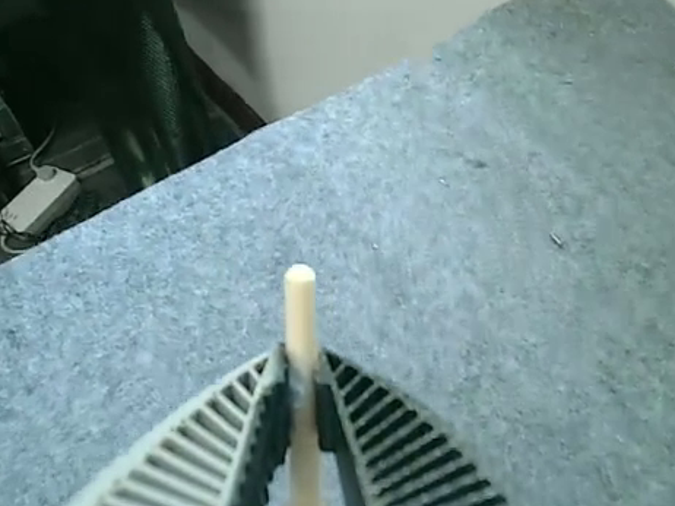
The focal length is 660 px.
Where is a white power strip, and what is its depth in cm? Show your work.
Pixel: (46, 199)
Edge pixels: (13, 233), (68, 172)
Size in pixels = sqrt((68 - 13)^2 + (233 - 172)^2) = 82 px
Actual size ≈ 16.4 cm
Depth = focal length * actual size / size in pixels = 660 * 16.4 / 82 = 132.0 cm
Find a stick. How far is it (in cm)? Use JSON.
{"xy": [301, 350], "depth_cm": 12.8}
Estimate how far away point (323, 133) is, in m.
0.441
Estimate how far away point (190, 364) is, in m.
0.347
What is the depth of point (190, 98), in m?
1.139
